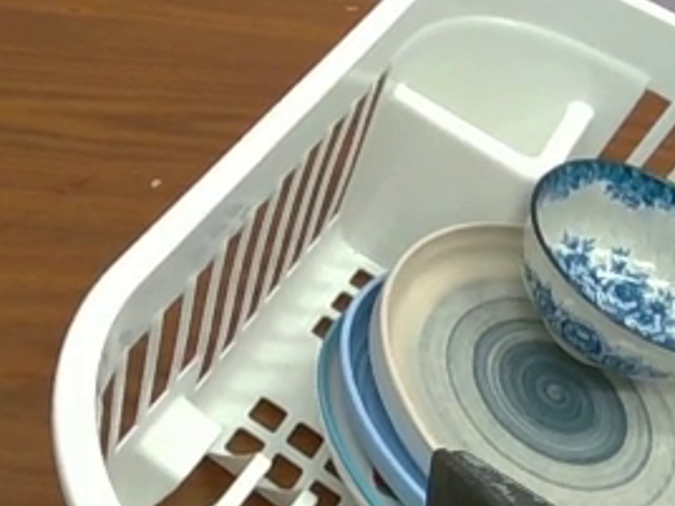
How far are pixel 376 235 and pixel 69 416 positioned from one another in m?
0.302

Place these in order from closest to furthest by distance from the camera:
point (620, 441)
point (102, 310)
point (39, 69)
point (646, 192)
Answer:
1. point (102, 310)
2. point (620, 441)
3. point (646, 192)
4. point (39, 69)

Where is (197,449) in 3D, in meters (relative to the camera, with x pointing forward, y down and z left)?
(0.402, 0.082, 0.058)

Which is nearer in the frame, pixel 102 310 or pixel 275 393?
pixel 102 310

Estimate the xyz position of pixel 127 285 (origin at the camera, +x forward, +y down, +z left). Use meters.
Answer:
(0.303, 0.010, 0.066)

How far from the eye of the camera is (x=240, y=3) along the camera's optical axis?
0.688m

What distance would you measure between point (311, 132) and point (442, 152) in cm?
11.7

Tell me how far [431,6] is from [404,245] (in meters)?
0.129

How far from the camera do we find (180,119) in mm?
596

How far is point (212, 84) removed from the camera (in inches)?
24.61

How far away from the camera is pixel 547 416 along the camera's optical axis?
17.69 inches

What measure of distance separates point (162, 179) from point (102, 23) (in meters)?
0.137

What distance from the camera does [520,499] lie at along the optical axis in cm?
12.2

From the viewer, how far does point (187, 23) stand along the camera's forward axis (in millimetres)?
656

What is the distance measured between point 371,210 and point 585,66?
0.426 feet

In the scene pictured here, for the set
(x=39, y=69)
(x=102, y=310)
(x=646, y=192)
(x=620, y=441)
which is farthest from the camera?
(x=39, y=69)

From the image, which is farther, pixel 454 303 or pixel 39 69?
pixel 39 69

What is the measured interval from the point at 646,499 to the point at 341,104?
214 mm

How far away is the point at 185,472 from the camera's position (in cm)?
39.3

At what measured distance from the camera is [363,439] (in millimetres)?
387

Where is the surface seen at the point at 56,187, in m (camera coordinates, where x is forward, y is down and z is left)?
(0.532, -0.037, 0.156)

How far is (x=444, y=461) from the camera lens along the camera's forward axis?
142 mm
